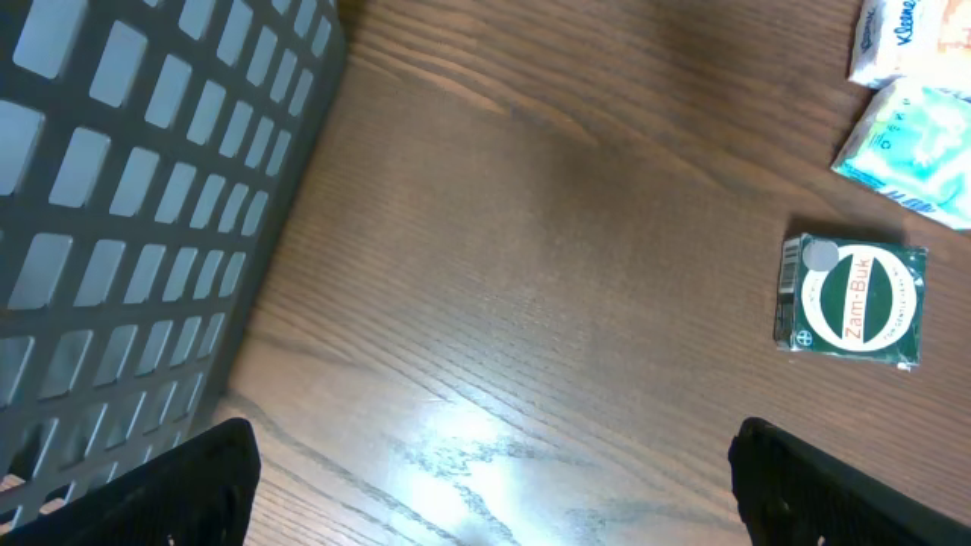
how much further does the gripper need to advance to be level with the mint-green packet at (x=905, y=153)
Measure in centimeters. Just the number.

18.4

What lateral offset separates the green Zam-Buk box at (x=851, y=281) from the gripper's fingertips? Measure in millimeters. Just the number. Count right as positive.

+191

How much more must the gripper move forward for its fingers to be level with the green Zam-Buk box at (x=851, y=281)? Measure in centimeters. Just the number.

15.8

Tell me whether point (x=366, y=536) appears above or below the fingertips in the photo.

below

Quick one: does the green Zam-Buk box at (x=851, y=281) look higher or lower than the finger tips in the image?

higher

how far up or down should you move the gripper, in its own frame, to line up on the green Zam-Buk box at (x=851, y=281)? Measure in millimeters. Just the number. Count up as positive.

-44

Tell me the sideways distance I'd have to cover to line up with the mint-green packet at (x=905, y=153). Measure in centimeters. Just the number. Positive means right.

+21.6

